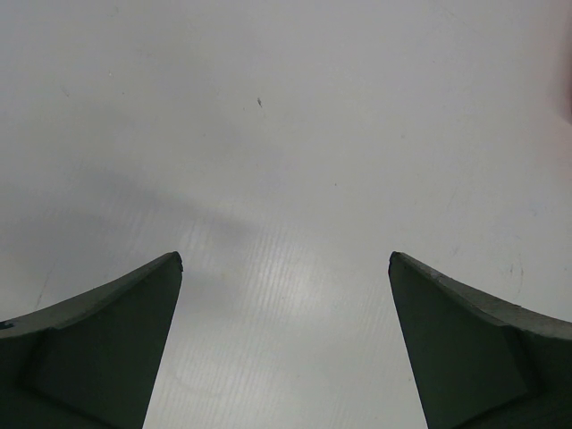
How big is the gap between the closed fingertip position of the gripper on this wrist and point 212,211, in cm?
12.1

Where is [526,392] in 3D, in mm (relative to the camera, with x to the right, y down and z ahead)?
(44, 31, 63)

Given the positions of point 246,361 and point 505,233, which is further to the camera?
point 505,233

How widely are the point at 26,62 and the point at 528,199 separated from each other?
1.493 feet

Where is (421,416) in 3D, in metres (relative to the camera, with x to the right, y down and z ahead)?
(0.124, 0.174, 0.316)

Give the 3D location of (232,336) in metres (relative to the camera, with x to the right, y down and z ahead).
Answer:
(-0.039, 0.083, 0.260)

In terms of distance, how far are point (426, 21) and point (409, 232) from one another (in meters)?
0.201

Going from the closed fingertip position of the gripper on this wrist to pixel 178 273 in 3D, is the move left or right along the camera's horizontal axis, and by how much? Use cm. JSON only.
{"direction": "left", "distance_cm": 4.3}

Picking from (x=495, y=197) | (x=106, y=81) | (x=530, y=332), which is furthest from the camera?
(x=495, y=197)

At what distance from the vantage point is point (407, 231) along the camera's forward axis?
0.314 m

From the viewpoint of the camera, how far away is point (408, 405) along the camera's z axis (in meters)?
0.312

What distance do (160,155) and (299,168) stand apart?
105mm

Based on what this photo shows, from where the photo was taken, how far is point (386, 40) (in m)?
0.309

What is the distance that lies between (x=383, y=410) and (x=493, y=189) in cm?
23.9

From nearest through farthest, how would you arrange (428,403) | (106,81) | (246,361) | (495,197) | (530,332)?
1. (530,332)
2. (428,403)
3. (106,81)
4. (246,361)
5. (495,197)

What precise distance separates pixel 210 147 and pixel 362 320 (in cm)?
18.7

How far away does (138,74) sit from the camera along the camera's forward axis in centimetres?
24.0

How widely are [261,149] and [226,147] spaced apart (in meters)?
0.027

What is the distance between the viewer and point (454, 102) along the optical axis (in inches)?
13.16

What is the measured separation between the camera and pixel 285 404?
0.273 m

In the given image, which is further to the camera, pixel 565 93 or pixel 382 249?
pixel 565 93

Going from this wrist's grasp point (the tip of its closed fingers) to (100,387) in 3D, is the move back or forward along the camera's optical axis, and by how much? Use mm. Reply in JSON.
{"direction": "back", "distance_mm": 63}

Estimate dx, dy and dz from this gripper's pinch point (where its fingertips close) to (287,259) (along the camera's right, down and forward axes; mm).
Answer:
(3, 11, 125)

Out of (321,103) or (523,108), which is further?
(523,108)

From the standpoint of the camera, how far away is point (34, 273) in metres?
0.219

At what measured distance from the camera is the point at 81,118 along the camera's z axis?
0.229 meters

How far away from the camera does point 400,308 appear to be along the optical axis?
134mm
